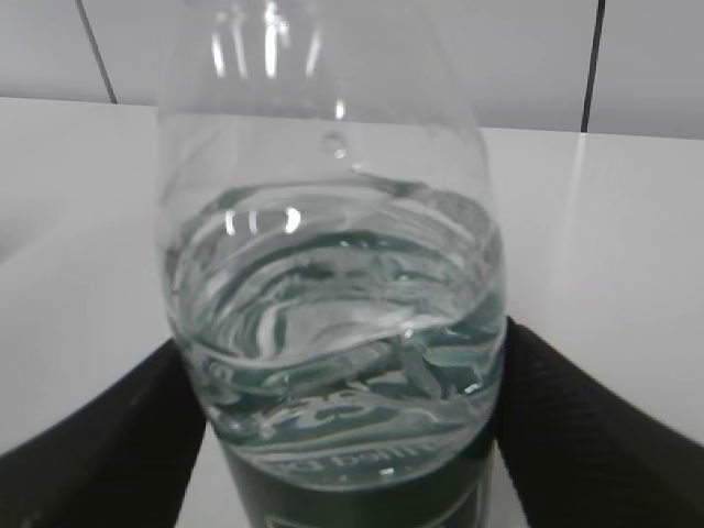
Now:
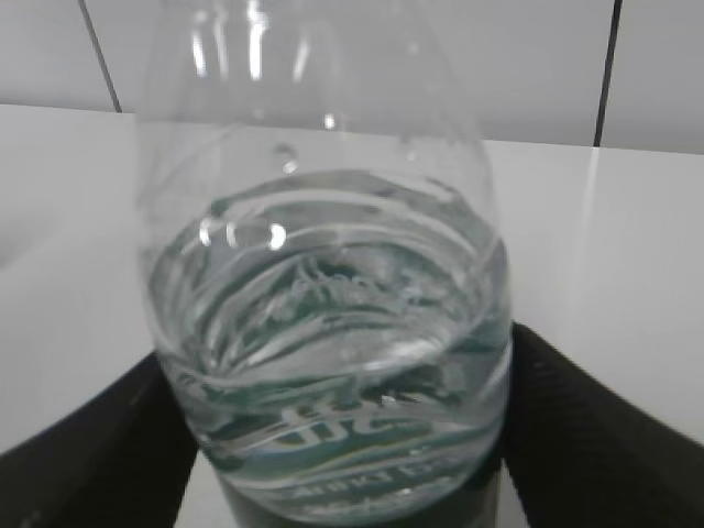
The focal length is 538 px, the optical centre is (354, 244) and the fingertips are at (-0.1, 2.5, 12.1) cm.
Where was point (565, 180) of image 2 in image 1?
[554, 166]
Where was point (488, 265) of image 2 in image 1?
[487, 252]
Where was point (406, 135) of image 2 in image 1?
[408, 126]
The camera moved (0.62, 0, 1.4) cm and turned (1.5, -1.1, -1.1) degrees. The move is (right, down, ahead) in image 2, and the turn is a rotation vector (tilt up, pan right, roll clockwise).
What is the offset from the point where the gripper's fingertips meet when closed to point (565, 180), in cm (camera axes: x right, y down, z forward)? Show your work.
In image 1: (554, 166)
Lens distortion: small
Corrected for the turn = (554, 166) rotated by (-1.5, 1.1, 1.1) degrees = (566, 184)
Disparity in y = 184 - 180 = 4 px, too small to triangulate
Estimated depth ≈ 30.7 cm
Right of the camera = (x - centre x) × depth / focal length = (565 - 354) × 30.7 / 538 = 12.0 cm
Down from the camera = (y - centre y) × depth / focal length = (180 - 244) × 30.7 / 538 = -3.7 cm
Offset = (right, down, depth) - fingertips = (12.0, -3.7, 30.7) - (-0.1, 2.5, 12.1) = (12.1, -6.2, 18.6) cm
Would closing now pinch that exact spot? no
